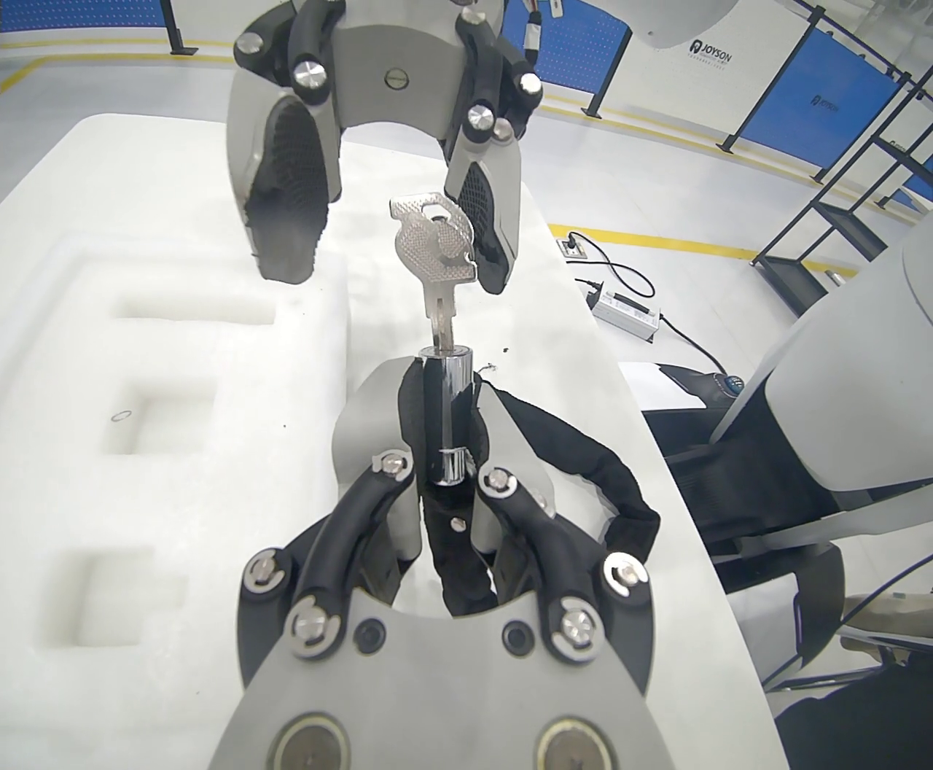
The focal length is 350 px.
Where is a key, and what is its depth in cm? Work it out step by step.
Position in the image: (436, 251)
Edges: (427, 193), (450, 349)
Size in the image = sqrt((450 - 427)^2 + (349 - 193)^2) = 158 px
Physical size ≈ 4.6 cm
Depth = focal length * physical size / size in the image = 350 * 4.6 / 158 = 10.2 cm
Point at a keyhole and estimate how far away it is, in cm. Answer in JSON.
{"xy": [444, 355], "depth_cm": 11.0}
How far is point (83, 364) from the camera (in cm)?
19.3
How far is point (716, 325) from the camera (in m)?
1.517
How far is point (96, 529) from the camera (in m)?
0.152
